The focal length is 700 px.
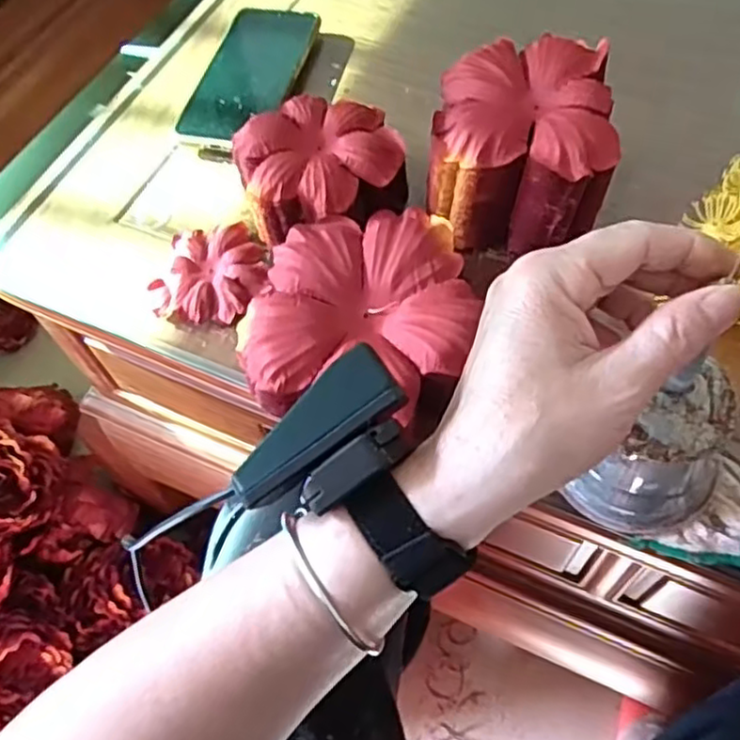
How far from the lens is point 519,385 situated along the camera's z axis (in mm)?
240

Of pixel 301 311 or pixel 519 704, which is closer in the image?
pixel 301 311

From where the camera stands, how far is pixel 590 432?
238 mm

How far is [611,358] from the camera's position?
24.4 centimetres

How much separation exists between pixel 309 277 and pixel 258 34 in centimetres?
29.3

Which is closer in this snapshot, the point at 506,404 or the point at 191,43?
the point at 506,404

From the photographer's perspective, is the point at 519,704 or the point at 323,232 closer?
the point at 323,232

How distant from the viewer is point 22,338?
1047 millimetres

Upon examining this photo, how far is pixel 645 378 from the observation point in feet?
0.790

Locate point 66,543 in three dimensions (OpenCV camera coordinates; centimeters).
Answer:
(-34.0, 19.5, 79.0)

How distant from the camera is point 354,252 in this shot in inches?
15.66

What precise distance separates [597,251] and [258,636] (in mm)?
183

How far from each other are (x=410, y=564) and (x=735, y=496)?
207 millimetres

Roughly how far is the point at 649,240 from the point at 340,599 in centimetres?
17.1

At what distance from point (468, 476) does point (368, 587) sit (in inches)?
2.17

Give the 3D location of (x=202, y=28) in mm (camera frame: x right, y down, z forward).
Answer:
(-143, -293, 607)

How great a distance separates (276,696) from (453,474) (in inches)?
4.36

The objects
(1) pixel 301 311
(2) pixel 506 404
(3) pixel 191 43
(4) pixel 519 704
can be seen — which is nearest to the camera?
(2) pixel 506 404

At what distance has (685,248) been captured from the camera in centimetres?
25.8

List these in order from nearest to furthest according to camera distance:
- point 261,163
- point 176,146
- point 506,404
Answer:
point 506,404 → point 261,163 → point 176,146

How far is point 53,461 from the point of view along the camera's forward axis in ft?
2.397

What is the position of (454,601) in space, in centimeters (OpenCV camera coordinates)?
(9.3, 25.4, 77.0)

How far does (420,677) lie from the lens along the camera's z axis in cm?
81.4
